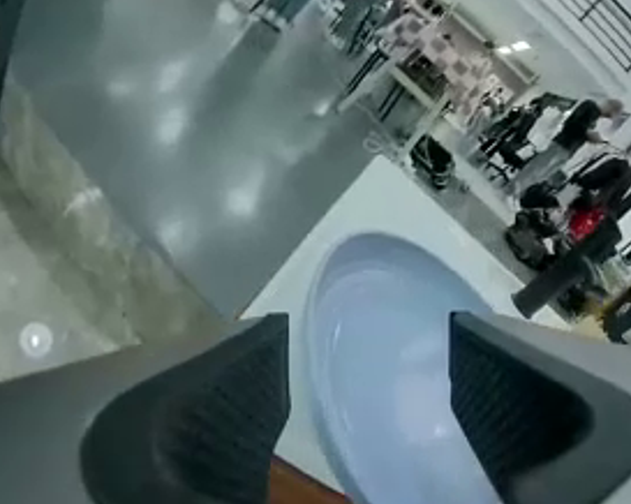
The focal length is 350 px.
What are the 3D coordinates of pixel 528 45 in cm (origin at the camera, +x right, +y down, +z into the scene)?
(327.8, -306.2, 411.3)

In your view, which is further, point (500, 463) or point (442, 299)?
point (442, 299)

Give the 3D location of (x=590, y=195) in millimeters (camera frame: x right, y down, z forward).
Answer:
(3286, -512, 3432)

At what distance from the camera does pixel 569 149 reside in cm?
280.4

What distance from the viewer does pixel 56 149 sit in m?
0.73

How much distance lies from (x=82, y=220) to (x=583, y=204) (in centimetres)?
471.6

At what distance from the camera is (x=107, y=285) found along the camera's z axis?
0.83 metres

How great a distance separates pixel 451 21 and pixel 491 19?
0.64 metres

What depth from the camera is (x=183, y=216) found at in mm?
895

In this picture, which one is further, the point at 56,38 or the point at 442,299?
the point at 56,38

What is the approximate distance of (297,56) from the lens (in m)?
2.19

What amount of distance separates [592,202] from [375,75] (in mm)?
3440

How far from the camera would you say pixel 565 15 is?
3523 mm

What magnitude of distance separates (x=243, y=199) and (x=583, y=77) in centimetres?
561.1

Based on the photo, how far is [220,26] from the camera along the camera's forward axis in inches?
67.86

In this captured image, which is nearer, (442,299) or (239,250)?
(442,299)

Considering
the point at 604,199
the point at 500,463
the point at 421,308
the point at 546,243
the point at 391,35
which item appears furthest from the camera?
the point at 604,199

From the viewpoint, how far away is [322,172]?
1.44 metres

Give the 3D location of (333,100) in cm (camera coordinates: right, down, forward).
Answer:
(10.3, -95.1, 206.8)

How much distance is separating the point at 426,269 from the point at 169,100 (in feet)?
3.78

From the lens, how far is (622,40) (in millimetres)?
3375

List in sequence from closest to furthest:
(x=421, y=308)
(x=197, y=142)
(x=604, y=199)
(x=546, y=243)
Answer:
(x=421, y=308) < (x=197, y=142) < (x=546, y=243) < (x=604, y=199)

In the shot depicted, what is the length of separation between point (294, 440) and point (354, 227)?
0.20m
